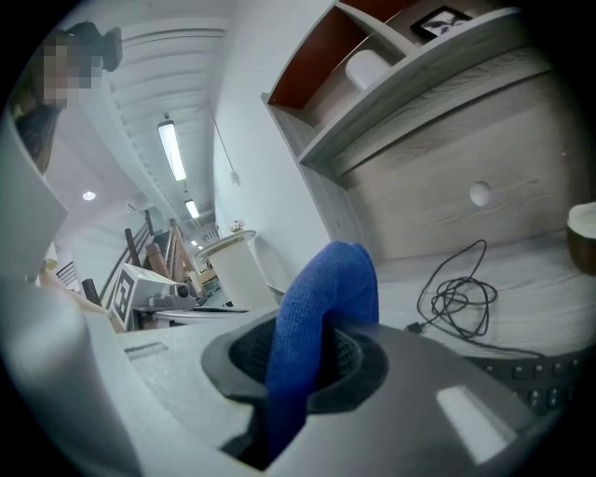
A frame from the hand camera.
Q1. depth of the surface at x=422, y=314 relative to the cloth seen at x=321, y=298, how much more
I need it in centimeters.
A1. 7.3

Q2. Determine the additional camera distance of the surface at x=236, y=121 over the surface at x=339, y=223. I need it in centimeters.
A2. 49.7

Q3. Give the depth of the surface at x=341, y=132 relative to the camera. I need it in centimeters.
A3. 24.4

